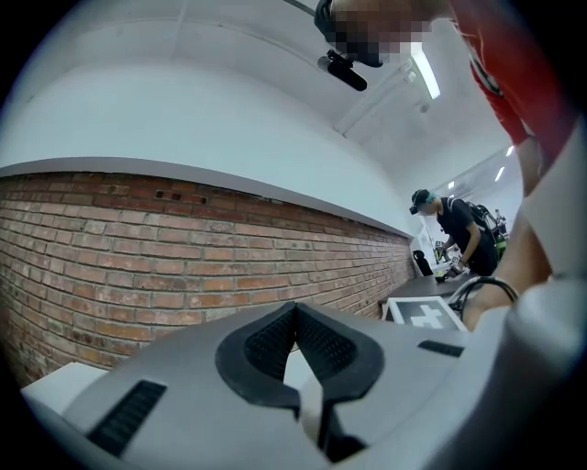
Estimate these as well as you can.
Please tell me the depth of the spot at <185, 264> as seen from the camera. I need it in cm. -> 43.4 centimetres
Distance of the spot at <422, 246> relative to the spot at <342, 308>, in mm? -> 2715 millimetres
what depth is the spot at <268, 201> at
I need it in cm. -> 74.5 centimetres
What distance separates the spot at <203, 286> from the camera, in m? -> 0.443 metres
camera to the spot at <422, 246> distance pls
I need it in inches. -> 86.6 inches
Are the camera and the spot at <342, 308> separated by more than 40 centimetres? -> yes
